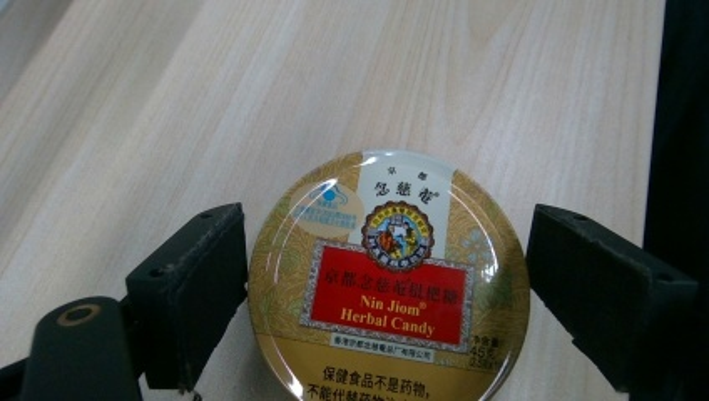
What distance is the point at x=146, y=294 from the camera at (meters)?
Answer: About 0.06 meters
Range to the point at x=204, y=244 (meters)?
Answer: About 0.07 meters
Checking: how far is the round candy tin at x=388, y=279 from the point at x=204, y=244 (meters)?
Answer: About 0.04 meters
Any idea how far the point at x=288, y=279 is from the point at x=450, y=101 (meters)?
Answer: About 0.09 meters
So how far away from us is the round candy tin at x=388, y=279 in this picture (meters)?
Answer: About 0.09 meters
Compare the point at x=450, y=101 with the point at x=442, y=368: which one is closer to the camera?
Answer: The point at x=442, y=368
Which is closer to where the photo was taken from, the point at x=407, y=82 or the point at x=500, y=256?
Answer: The point at x=500, y=256
